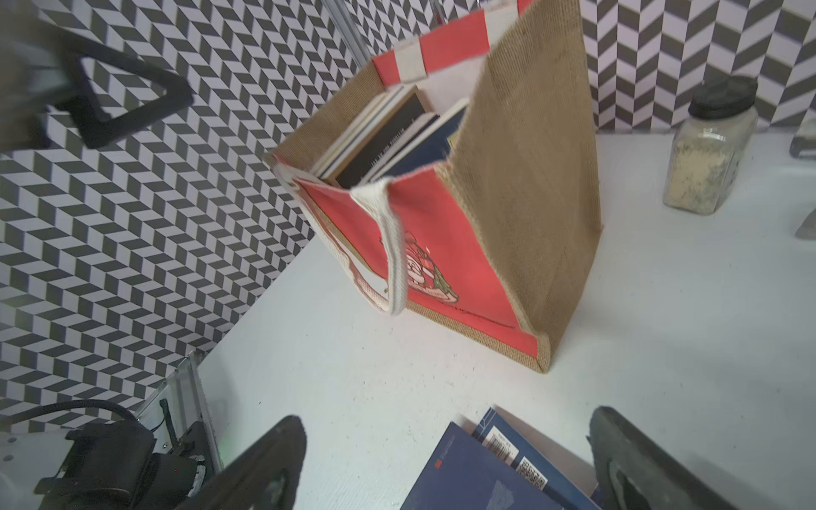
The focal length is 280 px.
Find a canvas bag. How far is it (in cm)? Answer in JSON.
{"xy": [477, 234], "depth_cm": 15.4}
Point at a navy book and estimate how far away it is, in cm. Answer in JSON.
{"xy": [466, 480], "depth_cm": 24.3}
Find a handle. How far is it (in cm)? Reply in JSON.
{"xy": [369, 195], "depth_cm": 16.0}
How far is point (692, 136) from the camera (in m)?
0.27
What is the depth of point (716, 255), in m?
0.28
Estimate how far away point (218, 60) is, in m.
0.52
